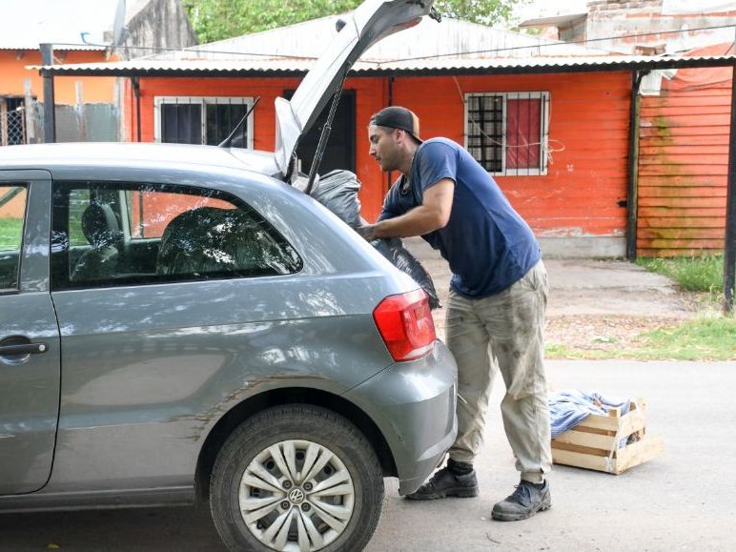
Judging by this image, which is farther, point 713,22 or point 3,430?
point 713,22

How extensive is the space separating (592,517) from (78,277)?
2.58 meters

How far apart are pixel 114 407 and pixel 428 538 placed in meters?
1.54

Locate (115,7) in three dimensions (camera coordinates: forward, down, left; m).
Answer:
(20.51, -5.84, 5.47)

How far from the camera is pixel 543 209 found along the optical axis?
14.4 meters

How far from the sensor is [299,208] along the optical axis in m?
3.76

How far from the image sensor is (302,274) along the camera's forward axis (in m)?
3.70

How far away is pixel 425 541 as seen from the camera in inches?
165

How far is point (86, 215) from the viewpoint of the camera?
3689 mm

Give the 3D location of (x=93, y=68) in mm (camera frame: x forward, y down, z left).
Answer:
(11550, -2541, 3351)

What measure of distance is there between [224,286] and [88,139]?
14.2 meters

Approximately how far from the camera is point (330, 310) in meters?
3.65

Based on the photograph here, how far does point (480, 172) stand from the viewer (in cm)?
443

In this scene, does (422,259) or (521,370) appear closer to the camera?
(521,370)

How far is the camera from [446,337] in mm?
4718

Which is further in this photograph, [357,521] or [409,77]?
[409,77]

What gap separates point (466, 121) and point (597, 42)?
2464 millimetres

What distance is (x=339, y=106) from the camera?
14.1m

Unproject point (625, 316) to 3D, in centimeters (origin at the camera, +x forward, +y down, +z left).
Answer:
(990, 43, -270)

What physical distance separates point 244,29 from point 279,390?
1050 inches

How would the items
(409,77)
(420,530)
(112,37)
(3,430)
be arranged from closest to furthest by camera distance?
(3,430)
(420,530)
(409,77)
(112,37)

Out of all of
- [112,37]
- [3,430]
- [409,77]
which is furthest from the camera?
[112,37]

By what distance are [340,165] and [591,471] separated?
9692 mm
